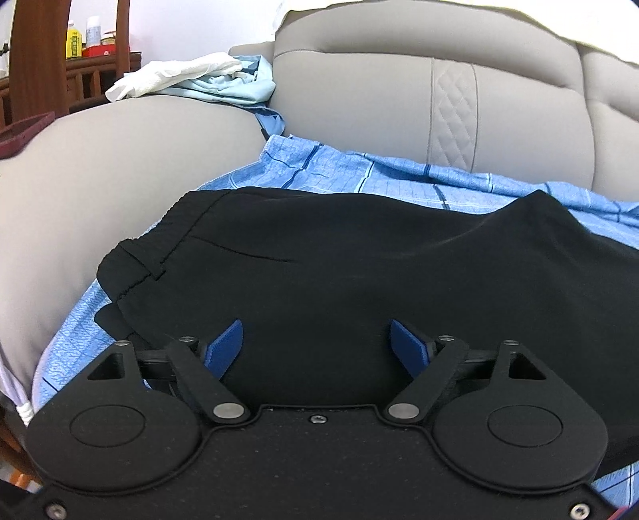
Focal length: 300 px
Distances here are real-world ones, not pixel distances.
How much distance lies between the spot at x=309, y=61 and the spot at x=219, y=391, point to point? Somewhere around 60.6 centimeters.
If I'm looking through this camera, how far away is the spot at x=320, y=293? About 17.9 centimeters.
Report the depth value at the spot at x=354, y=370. Depth: 13.7 centimeters.
